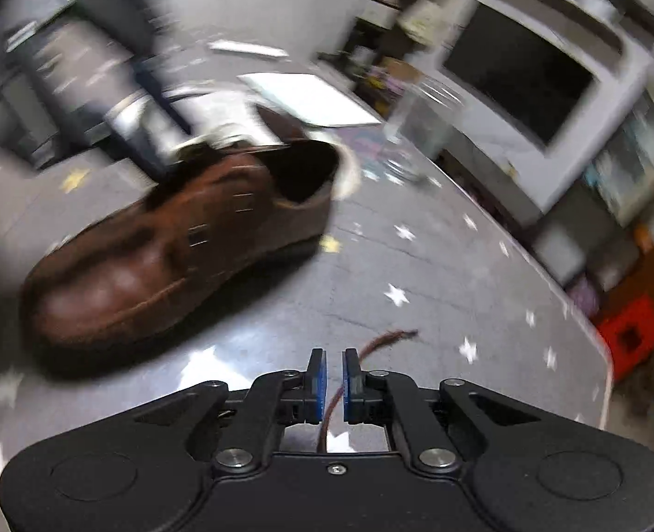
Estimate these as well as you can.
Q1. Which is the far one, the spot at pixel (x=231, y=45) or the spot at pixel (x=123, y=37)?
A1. spot at pixel (x=231, y=45)

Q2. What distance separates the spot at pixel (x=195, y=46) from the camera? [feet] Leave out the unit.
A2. 1.8

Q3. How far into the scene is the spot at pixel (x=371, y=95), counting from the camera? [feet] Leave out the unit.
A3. 7.0

